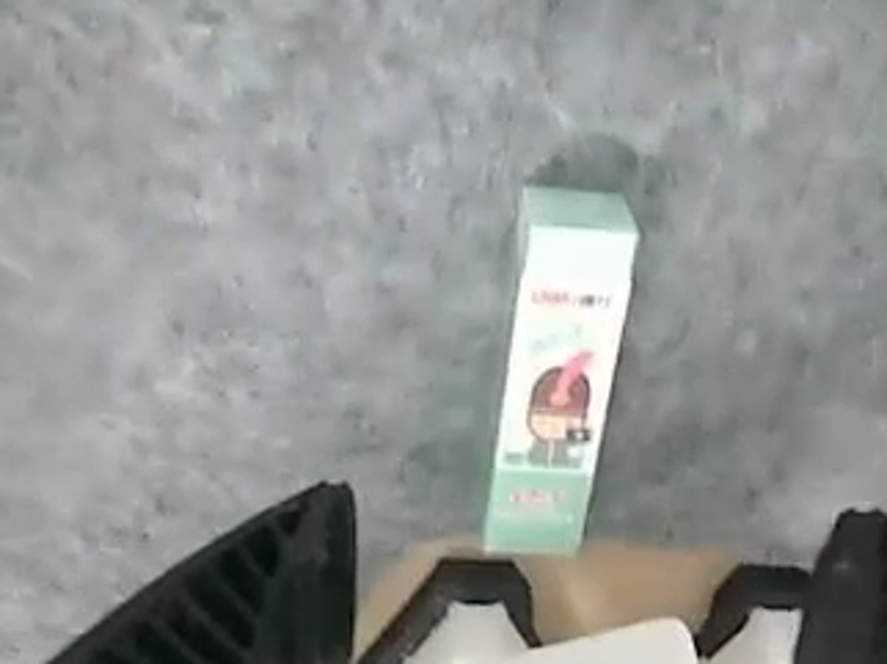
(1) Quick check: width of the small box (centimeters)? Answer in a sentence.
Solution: I'd say 1.6 cm.
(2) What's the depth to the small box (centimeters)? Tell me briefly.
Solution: Roughly 18.1 cm from the viewpoint.
